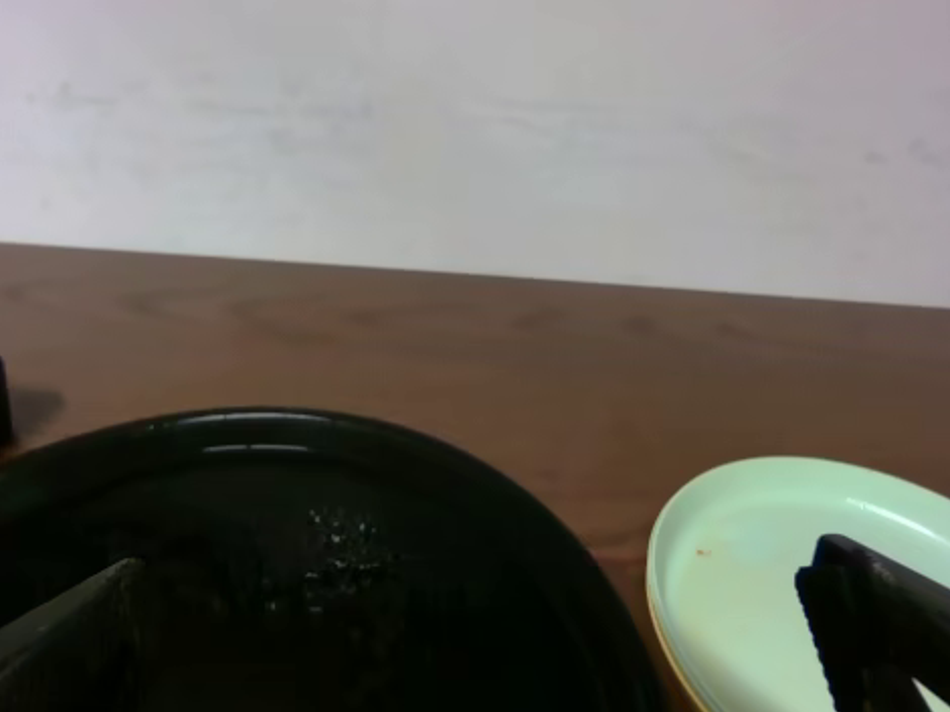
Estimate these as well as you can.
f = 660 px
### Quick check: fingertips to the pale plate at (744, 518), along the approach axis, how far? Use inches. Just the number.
7.7

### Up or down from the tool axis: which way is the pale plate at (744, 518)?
down

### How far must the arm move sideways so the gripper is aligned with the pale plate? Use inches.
right 5.5

